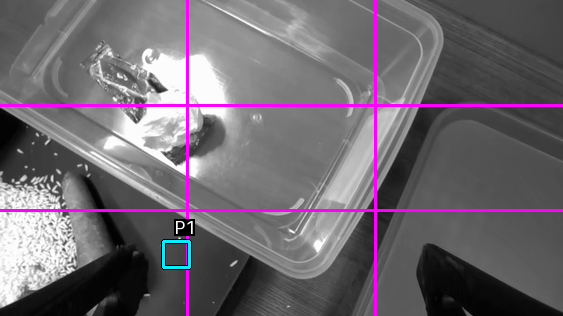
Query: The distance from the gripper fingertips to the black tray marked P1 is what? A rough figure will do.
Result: The black tray marked P1 is 190 millimeters away.
